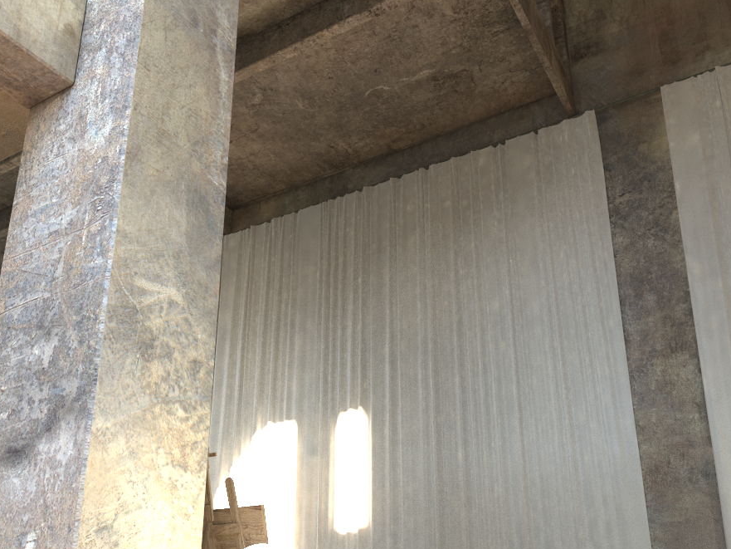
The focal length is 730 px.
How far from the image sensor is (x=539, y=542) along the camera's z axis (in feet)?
31.7

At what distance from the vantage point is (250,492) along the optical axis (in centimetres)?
1249

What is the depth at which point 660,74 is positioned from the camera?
11.8 m

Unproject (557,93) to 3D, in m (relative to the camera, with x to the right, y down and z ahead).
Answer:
(2.97, -2.77, 11.81)

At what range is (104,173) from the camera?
3053 mm

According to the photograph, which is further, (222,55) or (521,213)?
(521,213)

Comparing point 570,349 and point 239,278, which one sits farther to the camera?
point 239,278

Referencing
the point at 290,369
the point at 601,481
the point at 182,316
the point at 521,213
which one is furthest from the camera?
the point at 290,369

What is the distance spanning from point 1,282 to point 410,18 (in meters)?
9.17

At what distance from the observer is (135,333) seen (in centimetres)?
283

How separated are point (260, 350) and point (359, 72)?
520 centimetres

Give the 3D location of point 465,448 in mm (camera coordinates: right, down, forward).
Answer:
(1521, 2625, 10793)

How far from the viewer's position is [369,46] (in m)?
11.7

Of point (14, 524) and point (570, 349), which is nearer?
point (14, 524)

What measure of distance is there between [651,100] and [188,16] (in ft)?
31.9

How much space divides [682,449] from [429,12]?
708cm

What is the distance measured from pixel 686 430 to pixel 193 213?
8.27m

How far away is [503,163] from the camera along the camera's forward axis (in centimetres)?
1255

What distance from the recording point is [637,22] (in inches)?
489

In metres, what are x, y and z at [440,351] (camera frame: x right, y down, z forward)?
(1.21, 1.25, 11.74)

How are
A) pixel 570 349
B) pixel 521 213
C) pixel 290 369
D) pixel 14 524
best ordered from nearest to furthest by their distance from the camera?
pixel 14 524, pixel 570 349, pixel 521 213, pixel 290 369

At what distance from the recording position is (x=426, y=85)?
12.5 m

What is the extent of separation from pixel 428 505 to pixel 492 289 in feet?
11.6
